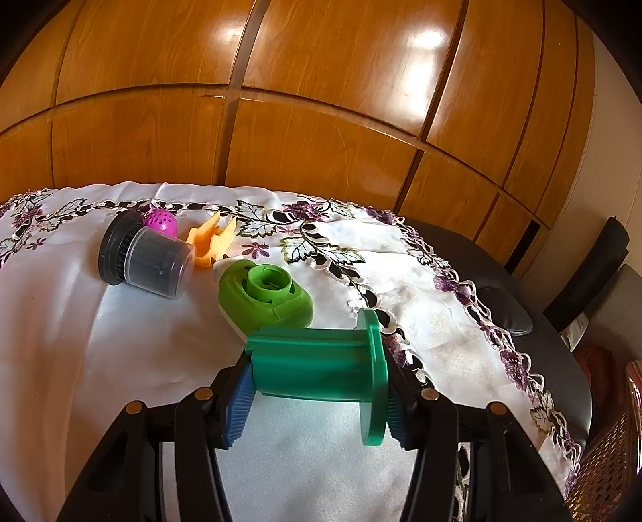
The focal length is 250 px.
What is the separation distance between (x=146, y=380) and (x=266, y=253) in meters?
0.16

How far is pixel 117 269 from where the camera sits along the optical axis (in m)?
0.13

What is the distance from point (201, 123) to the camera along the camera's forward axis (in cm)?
31.3

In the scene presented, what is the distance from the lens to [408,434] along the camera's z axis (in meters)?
0.06

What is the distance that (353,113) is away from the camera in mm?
370

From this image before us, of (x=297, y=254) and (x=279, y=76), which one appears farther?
(x=279, y=76)

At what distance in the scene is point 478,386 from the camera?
165 millimetres

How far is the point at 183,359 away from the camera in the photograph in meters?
0.13

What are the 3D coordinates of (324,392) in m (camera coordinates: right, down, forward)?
(0.004, 0.047, 0.097)

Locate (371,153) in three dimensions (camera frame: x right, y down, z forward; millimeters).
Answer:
(110, -250, 432)

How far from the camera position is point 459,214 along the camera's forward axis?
60.0cm

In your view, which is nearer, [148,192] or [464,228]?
[148,192]

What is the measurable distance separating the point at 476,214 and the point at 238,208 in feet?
2.24

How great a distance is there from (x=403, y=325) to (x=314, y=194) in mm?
338

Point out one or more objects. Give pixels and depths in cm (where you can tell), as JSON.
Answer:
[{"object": "black capped jar", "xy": [144, 257], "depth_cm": 13.3}, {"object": "embroidered white cloth", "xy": [80, 341]}, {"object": "orange clip", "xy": [210, 241], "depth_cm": 20.3}, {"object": "green spool", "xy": [322, 363], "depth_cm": 9.6}, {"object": "magenta ball", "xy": [160, 221], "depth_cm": 16.5}]

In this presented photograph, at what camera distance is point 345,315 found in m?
0.20

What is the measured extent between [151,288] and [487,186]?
0.80m
